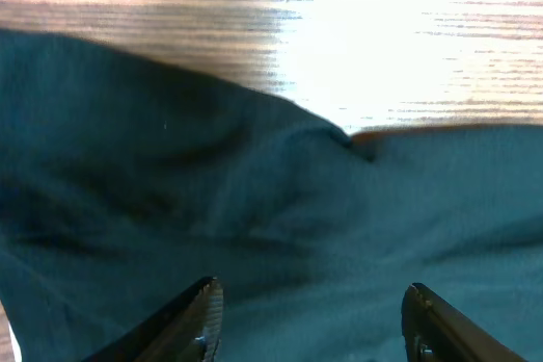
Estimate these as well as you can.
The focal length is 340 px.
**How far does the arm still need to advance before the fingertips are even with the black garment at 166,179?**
About 7.2 centimetres.

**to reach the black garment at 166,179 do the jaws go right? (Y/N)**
N.

